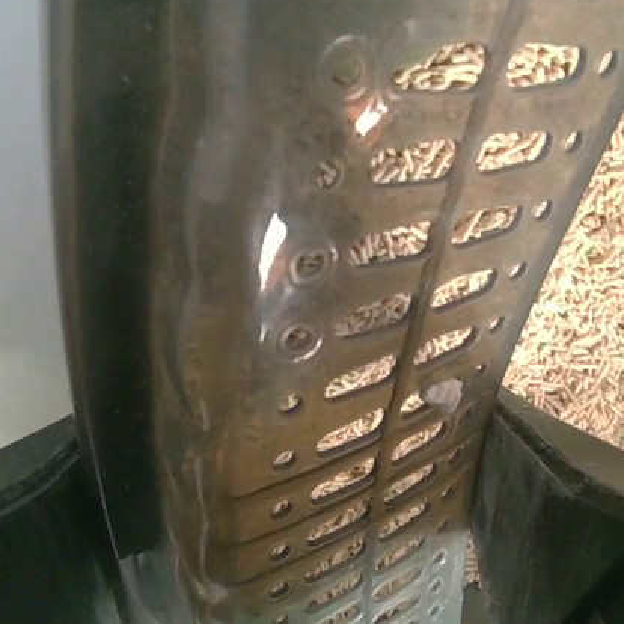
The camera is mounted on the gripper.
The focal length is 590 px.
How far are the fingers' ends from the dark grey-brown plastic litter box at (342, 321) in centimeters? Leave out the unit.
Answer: 8.0
